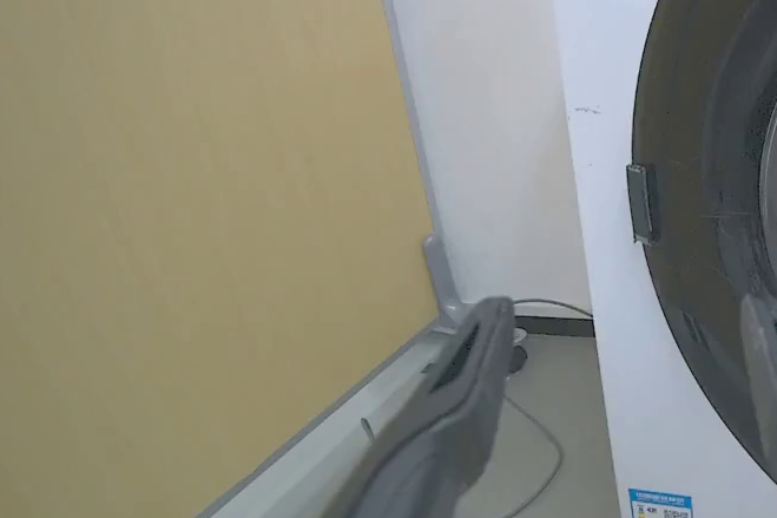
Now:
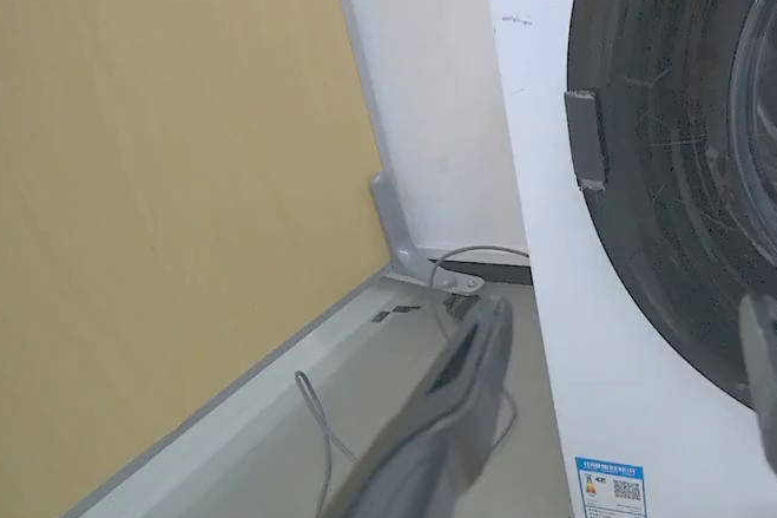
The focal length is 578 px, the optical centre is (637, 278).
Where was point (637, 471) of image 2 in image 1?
[686, 501]
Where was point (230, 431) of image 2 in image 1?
[297, 477]
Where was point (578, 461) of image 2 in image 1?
[630, 494]
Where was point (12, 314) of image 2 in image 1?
[117, 369]
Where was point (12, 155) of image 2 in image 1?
[122, 227]
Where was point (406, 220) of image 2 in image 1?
[453, 276]
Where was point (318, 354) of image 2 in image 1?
[374, 404]
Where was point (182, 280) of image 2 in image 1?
[260, 335]
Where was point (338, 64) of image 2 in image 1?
[395, 135]
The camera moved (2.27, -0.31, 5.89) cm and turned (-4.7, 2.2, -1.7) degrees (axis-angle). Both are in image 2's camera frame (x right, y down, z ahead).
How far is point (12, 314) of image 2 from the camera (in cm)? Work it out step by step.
Same point in image 1: (117, 369)
Lens distortion: too large to triangulate
Depth by eye ≈ 57.3 cm
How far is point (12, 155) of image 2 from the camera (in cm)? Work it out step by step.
Same point in image 1: (122, 227)
Lens distortion: too large to triangulate
Depth by eye ≈ 55.9 cm
